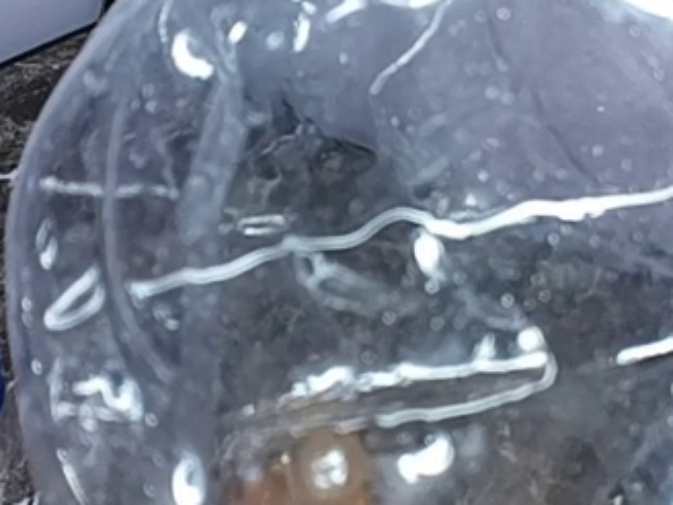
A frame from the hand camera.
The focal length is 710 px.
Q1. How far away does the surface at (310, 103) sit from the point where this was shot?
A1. 2.4 inches

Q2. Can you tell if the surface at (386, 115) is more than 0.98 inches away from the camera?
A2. yes

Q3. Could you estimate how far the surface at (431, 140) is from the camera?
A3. 2.4 inches

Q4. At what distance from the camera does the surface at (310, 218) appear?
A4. 2.4 inches

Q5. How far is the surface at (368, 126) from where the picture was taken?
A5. 2.4 inches

